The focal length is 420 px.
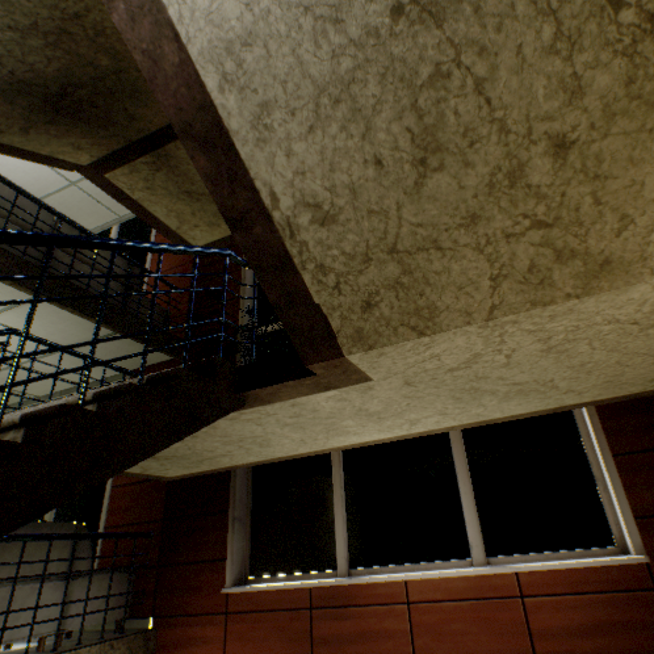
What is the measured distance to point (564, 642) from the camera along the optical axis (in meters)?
3.17

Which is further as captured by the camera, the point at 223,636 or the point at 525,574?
the point at 223,636

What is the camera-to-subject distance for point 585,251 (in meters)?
1.78

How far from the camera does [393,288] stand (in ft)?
6.81

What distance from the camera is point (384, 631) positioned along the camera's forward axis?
3.80 metres

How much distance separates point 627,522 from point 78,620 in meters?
5.27

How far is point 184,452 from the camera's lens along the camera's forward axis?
4213mm

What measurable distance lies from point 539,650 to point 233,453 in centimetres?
317

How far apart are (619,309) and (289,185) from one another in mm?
1742

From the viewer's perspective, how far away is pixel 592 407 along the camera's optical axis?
3671mm

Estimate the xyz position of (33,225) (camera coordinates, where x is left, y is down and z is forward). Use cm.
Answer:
(328, -116, 506)

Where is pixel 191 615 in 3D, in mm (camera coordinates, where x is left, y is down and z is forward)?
(1449, 3120, 4725)

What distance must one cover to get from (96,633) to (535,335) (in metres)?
5.70

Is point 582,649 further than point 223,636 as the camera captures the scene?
No

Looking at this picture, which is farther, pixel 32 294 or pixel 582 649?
pixel 32 294

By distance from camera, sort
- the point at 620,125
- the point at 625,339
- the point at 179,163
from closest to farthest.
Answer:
the point at 620,125 < the point at 625,339 < the point at 179,163

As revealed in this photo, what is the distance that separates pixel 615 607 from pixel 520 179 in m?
3.47

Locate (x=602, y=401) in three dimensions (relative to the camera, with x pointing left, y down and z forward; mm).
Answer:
(-2477, 661, 3567)

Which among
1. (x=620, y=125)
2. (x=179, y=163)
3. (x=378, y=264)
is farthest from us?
(x=179, y=163)

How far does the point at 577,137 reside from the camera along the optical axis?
156 cm

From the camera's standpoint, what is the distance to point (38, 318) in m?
5.24

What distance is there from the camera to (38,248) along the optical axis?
5136 mm

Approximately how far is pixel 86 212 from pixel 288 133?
8.27m
